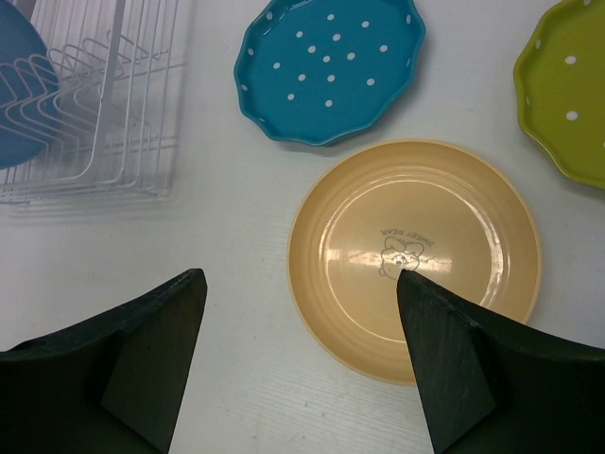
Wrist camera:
Measured at the fingertips, my distance to the teal dotted plate seen at (331, 66) is 29.3cm.
The distance separating the orange-yellow plate seen at (416, 256) from the fingertips is 19.4cm.
The lateral offset of the lime green dotted plate seen at (567, 85) from the gripper fingertips is 21.4cm to the right.
